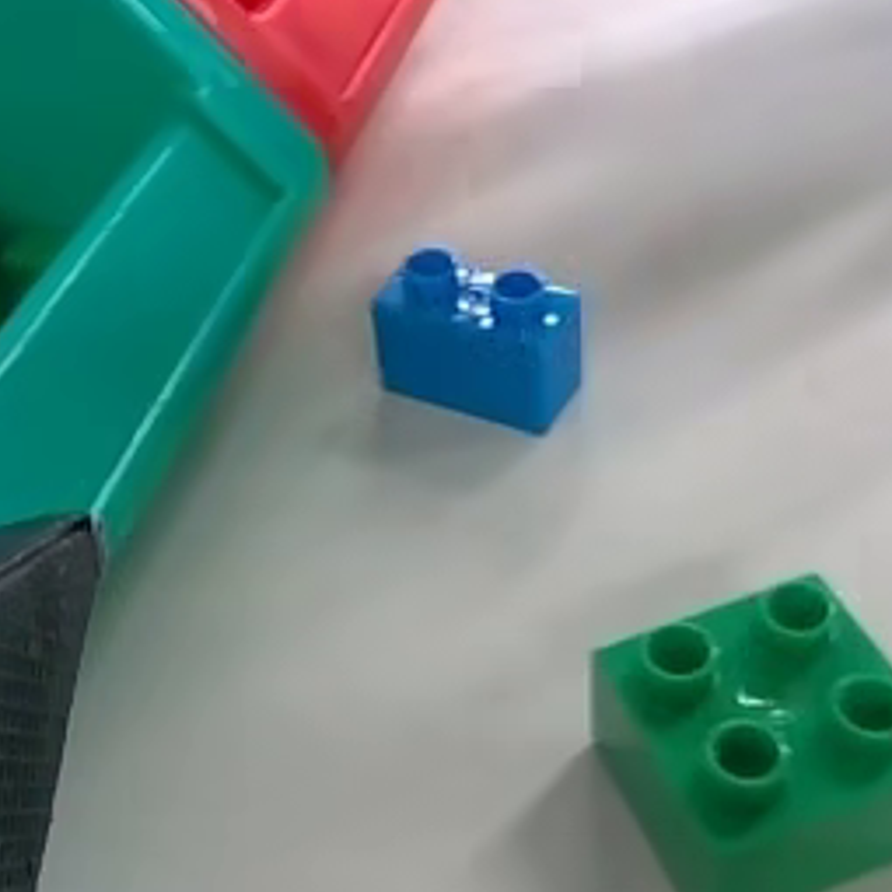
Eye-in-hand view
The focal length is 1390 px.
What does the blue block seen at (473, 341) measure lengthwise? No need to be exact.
~4 centimetres
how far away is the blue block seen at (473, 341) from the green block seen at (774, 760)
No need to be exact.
~10 centimetres
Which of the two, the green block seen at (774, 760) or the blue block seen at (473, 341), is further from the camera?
the blue block
